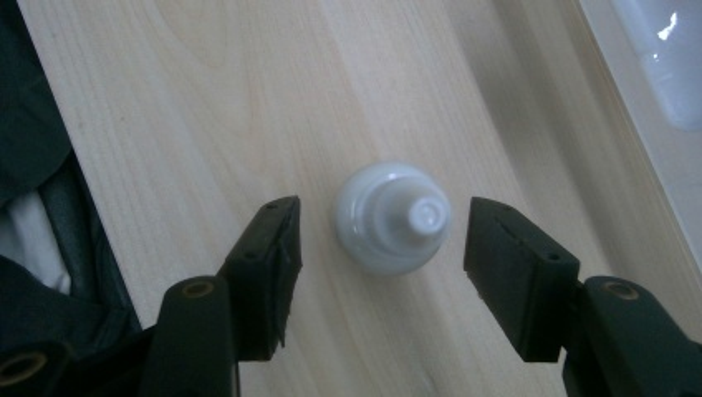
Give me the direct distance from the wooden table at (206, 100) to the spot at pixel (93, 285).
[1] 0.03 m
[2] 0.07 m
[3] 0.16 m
3

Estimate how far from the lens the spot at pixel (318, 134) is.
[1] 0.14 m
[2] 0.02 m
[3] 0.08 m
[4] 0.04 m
1

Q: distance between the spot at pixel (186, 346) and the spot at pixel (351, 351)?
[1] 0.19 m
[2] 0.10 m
2

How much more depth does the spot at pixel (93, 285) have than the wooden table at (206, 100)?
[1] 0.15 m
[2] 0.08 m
2

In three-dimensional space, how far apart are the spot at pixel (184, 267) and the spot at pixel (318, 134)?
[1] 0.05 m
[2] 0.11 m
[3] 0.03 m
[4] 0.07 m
4

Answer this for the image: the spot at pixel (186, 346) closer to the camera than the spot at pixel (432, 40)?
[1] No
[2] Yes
2

